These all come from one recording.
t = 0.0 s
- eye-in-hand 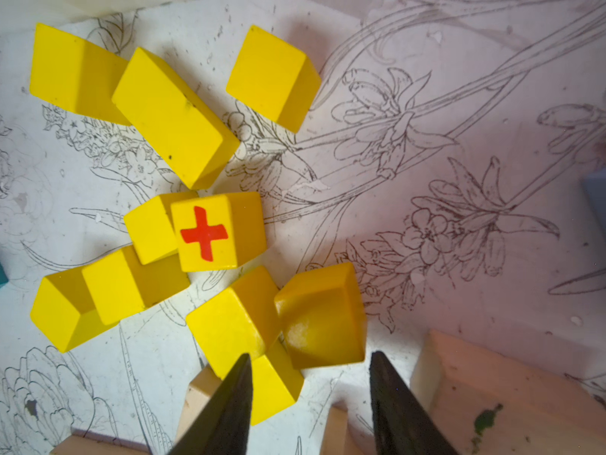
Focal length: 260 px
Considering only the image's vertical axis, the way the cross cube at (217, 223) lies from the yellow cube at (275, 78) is down.
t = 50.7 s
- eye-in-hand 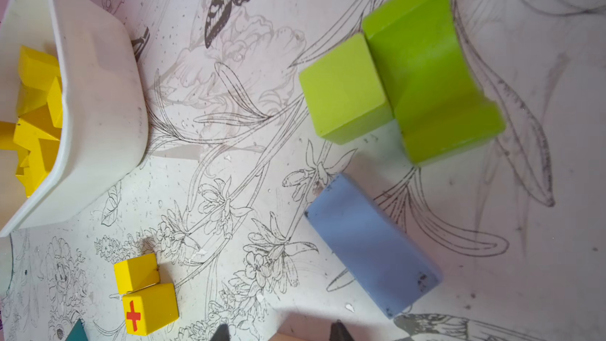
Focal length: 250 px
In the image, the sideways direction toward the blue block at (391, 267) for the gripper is right.
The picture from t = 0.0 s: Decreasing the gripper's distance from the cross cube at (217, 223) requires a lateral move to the left.
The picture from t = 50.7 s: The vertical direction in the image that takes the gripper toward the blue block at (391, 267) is up.
